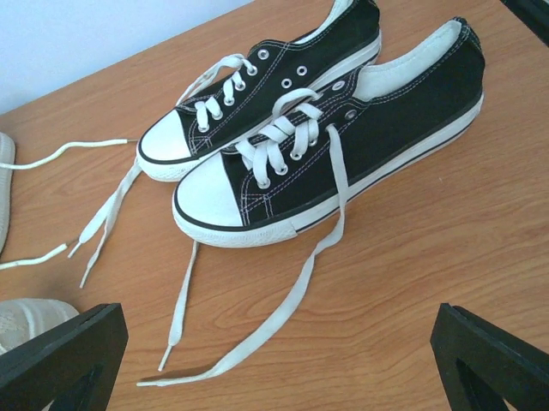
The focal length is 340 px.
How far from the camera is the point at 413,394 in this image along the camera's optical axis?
0.640 ft

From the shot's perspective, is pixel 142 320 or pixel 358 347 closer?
pixel 358 347

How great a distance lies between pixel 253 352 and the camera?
23.3 centimetres

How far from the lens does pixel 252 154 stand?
0.826 ft

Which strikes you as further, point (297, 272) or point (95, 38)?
point (95, 38)

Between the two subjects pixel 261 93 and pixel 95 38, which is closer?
pixel 261 93

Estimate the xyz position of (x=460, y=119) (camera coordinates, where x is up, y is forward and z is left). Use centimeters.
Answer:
(6.2, 24.1, -13.4)

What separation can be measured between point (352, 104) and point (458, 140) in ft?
0.31

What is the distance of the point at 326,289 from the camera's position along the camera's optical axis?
23.8 centimetres

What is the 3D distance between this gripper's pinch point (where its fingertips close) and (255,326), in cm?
15.6

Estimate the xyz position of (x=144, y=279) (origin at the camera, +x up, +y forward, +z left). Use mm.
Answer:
(-64, 288, 112)

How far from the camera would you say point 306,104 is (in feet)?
0.79

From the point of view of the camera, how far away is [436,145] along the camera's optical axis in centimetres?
25.0

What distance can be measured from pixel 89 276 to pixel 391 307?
26.3 cm

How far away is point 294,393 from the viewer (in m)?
0.21

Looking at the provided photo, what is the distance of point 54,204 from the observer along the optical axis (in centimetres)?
36.8

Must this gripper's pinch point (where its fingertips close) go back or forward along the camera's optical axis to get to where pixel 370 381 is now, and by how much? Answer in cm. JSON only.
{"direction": "forward", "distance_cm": 10.9}

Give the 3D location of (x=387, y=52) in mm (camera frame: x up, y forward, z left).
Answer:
(147, 322, -108)

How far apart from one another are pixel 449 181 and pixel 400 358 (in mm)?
130

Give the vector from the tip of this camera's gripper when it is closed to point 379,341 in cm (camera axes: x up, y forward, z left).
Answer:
(-5.3, 11.8, -6.6)

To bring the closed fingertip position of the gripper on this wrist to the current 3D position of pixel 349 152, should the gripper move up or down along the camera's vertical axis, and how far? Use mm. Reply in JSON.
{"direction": "up", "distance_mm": 72}

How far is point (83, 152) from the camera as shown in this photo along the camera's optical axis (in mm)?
394

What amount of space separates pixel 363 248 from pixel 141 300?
0.18 m

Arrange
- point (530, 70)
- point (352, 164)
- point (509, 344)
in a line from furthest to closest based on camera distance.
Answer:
point (530, 70) → point (352, 164) → point (509, 344)

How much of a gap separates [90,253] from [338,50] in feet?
0.97

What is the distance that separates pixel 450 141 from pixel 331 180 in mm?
99

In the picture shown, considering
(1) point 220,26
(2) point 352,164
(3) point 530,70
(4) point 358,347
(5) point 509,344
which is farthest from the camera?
(1) point 220,26
